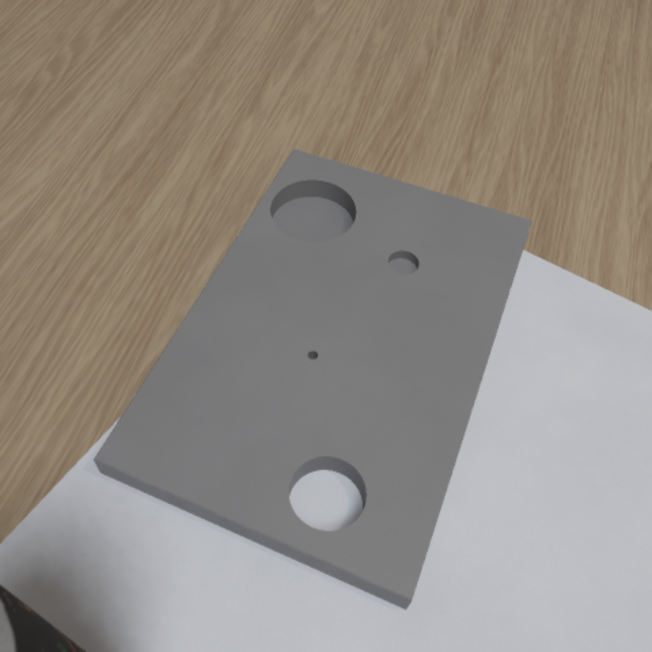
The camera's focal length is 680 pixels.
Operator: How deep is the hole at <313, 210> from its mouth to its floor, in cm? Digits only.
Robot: 1.1
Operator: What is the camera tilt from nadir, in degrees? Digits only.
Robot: 35
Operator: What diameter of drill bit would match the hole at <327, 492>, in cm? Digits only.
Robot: 2.7
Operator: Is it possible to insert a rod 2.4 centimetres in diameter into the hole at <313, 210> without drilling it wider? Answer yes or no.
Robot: yes
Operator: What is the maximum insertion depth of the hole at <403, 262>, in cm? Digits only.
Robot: 0.5
